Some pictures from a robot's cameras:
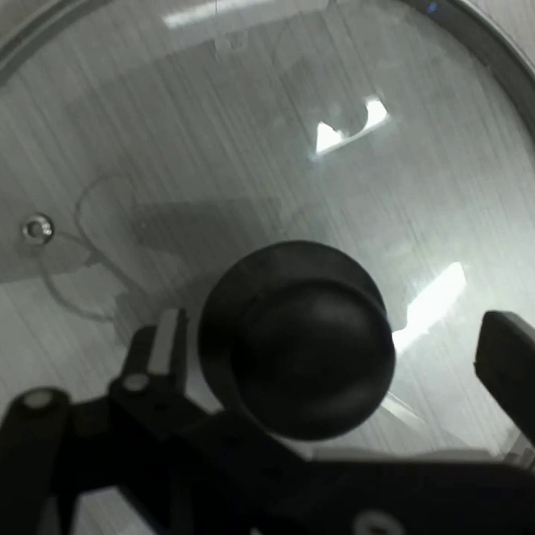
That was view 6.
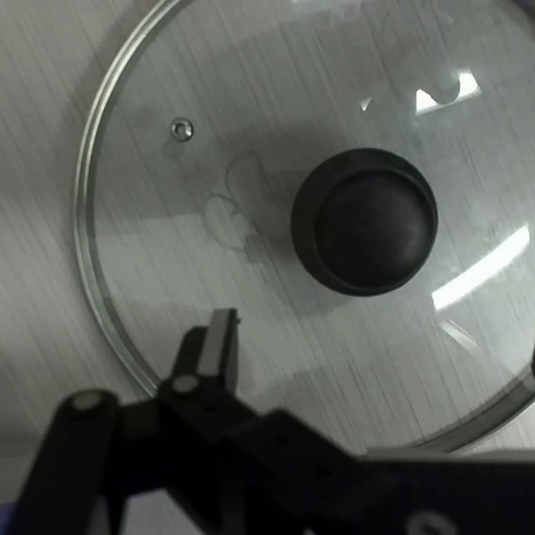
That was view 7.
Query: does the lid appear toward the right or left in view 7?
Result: right
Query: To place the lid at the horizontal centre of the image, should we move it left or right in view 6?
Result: right
